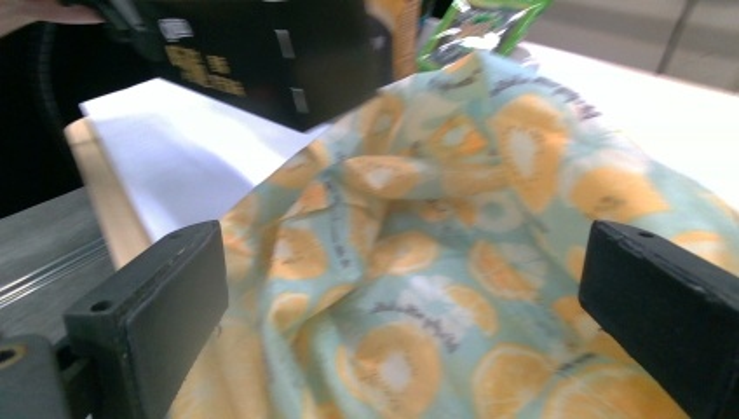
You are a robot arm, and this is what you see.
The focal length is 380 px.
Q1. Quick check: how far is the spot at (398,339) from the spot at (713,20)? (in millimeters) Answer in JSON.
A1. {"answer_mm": 1505}

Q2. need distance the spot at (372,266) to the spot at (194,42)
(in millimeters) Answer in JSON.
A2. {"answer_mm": 158}

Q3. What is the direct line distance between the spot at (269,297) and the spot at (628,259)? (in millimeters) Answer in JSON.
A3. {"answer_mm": 138}

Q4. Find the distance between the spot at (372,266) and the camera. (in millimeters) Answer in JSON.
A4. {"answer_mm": 231}

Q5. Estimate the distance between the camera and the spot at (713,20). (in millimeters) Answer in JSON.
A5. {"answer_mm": 1122}

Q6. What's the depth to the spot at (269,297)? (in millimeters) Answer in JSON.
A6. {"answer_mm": 170}

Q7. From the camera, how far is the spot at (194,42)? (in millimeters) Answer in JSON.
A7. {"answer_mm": 199}

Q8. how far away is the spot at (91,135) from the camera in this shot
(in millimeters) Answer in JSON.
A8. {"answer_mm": 450}

